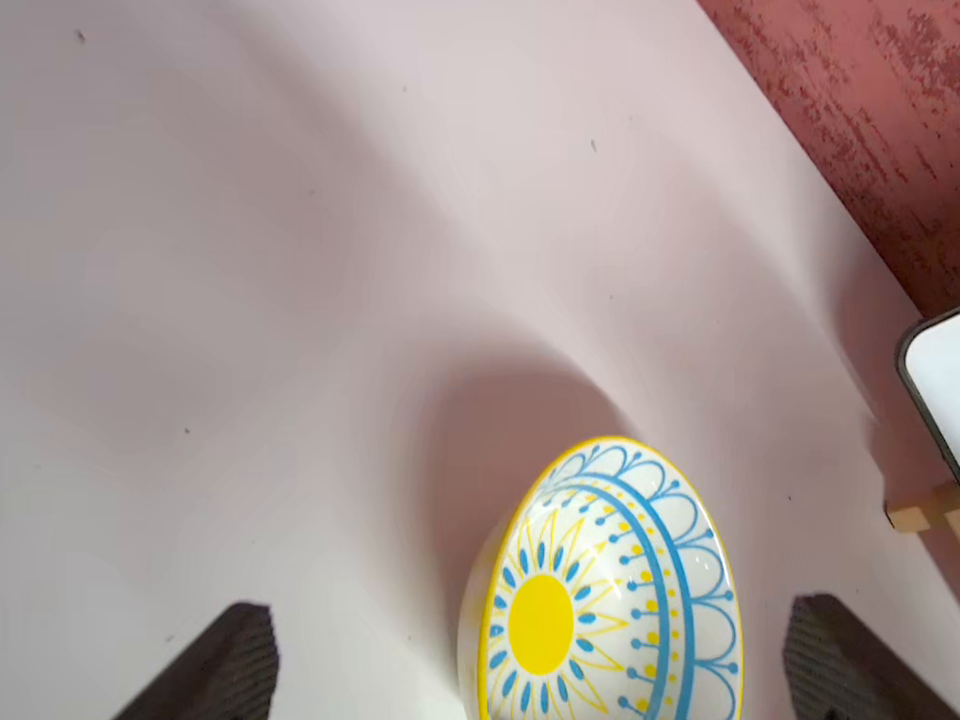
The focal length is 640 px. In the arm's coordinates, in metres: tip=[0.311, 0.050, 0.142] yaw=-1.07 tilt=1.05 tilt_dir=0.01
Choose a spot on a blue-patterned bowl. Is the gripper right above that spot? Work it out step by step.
Blue-patterned bowl: at (598, 639)
Going straight down, the gripper lands at: (252, 591)
Gap right in the picture: about 0.133 m
Gap up in the picture: about -0.020 m
Picture right, in the arm's axes = (cos(yaw), sin(yaw)) = (cos(-1.07), sin(-1.07)) = (0.480, -0.877)
Picture up, in the arm's axes = (-sin(yaw), cos(yaw)) = (0.877, 0.480)
Move = gap right * picture right + gap up * picture up = 0.133 * (0.480, -0.877) + (-0.020) * (0.877, 0.480) = (0.046, -0.126) m
New position = tip + move = (0.311, 0.050) + (0.046, -0.126) = (0.357, -0.076) m
Length of the move = sqrt(0.046^2 + (-0.126)^2) = 0.134 m
Lined up (within 0.02 m)? 0.134 >= 0.02, so no
